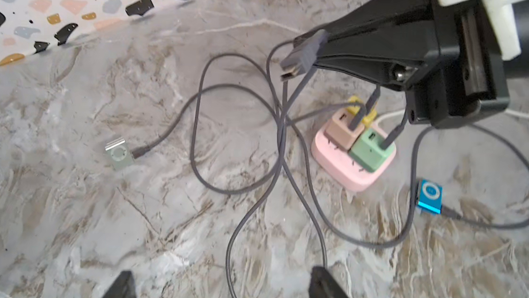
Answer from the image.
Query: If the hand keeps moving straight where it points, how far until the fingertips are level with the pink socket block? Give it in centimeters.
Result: The fingertips would draw level with the pink socket block after a forward move of 30.7 centimetres.
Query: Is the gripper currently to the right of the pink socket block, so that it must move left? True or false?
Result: False
